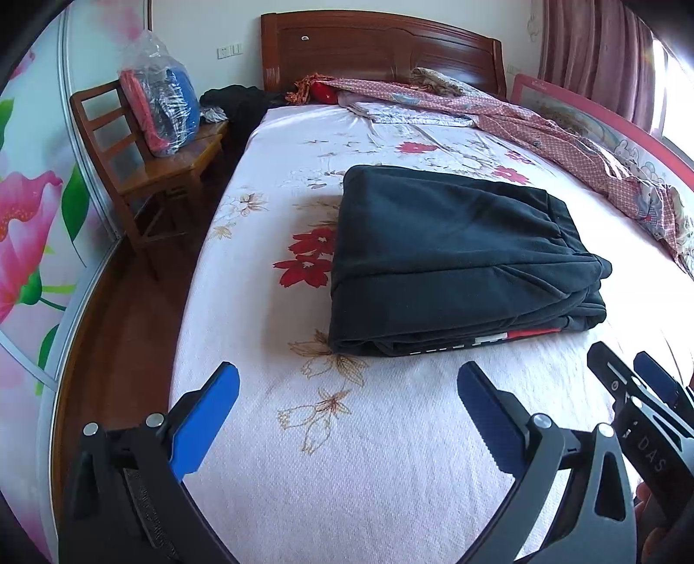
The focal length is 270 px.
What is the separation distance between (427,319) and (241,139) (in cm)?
132.4

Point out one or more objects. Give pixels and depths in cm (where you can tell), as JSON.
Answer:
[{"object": "crumpled patterned quilt", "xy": [564, 139]}, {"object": "wooden headboard", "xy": [381, 52]}, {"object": "dark pants", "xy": [455, 260], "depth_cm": 17.8}, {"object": "flowered bed sheet", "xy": [348, 455], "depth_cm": 15.2}, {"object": "wooden chair", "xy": [143, 173], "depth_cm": 67.8}]

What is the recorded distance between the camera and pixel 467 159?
1.744 ft

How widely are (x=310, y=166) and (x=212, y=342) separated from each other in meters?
0.38

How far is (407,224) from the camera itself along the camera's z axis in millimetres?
220

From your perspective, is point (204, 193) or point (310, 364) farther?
point (204, 193)

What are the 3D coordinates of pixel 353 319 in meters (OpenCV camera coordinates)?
(0.004, 0.017, 0.175)

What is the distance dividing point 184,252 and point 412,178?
1150 millimetres

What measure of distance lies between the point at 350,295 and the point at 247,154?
53.2 centimetres

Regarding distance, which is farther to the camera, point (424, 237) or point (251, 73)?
point (251, 73)

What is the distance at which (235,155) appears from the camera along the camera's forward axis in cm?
112.2

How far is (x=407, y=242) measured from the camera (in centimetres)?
20.0

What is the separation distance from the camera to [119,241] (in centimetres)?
93.6

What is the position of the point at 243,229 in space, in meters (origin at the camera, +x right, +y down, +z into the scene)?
(-0.133, -0.081, 0.317)

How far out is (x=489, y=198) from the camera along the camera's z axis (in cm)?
25.6

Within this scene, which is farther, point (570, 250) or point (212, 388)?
point (570, 250)

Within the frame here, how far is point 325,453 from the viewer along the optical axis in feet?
0.50

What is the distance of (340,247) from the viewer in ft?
0.72
